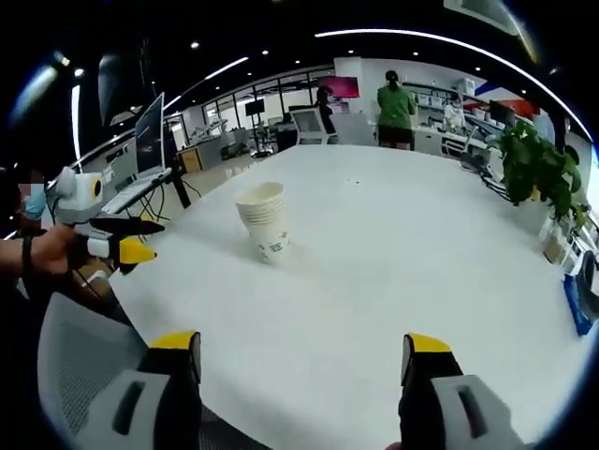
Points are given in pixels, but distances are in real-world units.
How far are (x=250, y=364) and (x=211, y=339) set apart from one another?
66 mm

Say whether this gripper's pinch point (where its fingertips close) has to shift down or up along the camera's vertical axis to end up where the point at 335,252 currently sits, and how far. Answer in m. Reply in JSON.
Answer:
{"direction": "up", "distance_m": 0.034}

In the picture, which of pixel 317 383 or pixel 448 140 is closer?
pixel 317 383

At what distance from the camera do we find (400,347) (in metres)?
0.18

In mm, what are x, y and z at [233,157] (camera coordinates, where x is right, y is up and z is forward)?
(-1762, 2153, 4607)

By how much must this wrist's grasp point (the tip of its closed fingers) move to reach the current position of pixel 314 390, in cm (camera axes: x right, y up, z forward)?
(0.3, -9.8, 3.0)

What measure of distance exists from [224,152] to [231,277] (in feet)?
16.50

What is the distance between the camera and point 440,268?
0.26 metres

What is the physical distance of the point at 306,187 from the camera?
557 millimetres

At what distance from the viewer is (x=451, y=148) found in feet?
5.55

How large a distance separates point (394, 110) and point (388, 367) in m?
2.48

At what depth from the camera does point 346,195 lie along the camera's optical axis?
0.49 m

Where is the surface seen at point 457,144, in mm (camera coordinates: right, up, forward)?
(1971, 1196, 1679)

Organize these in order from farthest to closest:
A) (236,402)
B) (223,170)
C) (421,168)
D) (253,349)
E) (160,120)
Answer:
(223,170) → (421,168) → (160,120) → (253,349) → (236,402)

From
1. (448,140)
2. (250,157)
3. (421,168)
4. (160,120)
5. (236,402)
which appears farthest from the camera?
(250,157)

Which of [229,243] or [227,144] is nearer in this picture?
[229,243]

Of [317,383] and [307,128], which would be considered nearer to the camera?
[317,383]

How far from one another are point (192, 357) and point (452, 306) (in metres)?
0.29

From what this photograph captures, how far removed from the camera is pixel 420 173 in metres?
0.59

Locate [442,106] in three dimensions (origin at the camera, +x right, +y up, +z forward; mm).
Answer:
(3457, 3261, 3032)

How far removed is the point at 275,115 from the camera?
15.319 feet

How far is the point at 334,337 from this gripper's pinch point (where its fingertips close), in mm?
101

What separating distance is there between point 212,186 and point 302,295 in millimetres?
3192

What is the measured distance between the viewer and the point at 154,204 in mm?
2917

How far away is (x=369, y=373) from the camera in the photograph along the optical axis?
163mm

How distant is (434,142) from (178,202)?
3965 mm

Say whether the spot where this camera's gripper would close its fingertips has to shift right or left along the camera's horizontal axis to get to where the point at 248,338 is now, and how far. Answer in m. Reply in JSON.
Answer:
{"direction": "left", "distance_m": 0.076}
